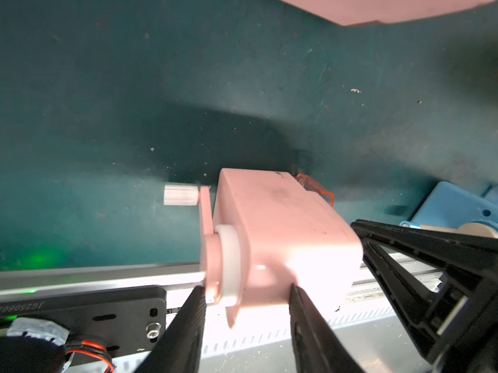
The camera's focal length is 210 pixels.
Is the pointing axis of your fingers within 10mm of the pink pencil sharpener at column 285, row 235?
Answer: No.
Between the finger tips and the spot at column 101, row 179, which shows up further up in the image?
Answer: The spot at column 101, row 179.
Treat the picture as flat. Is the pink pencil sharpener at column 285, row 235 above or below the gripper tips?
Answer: Above.
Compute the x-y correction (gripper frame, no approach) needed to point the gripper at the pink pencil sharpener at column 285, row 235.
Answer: Right: 16mm; up: 28mm.
